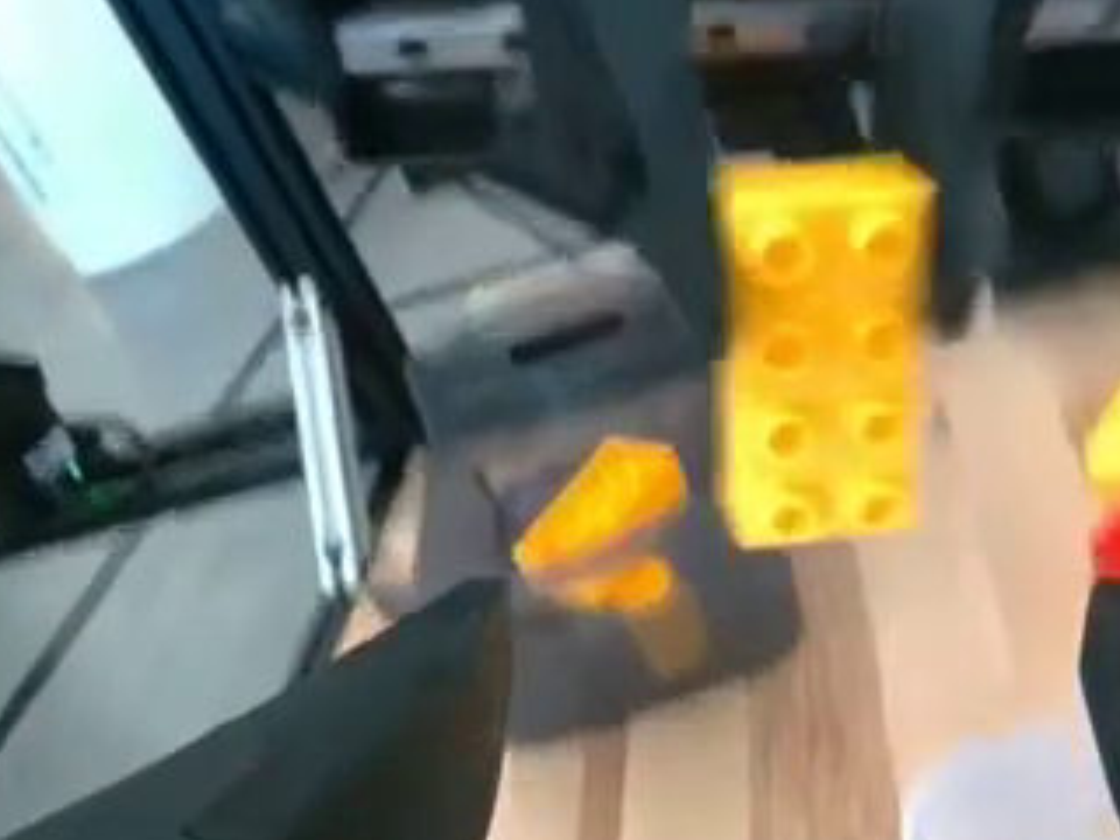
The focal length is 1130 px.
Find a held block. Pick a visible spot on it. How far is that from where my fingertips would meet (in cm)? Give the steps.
Where the fingertips would meet: pixel (799, 629), depth: about 10.9 cm
Held block: pixel (824, 348), depth: about 18.1 cm
Ahead = object depth - fingertip depth = 18.1 - 10.9 = 7.2 cm
Right of the fingertips: about 1.1 cm
Down from the fingertips: about -3.3 cm
Distance = sqrt(ahead^2 + right^2 + down^2) = sqrt(7.2^2 + 1.1^2 + (-3.3)^2) = 8.0 cm
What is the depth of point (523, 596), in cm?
35.8
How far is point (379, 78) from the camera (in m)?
0.228
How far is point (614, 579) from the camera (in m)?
0.360
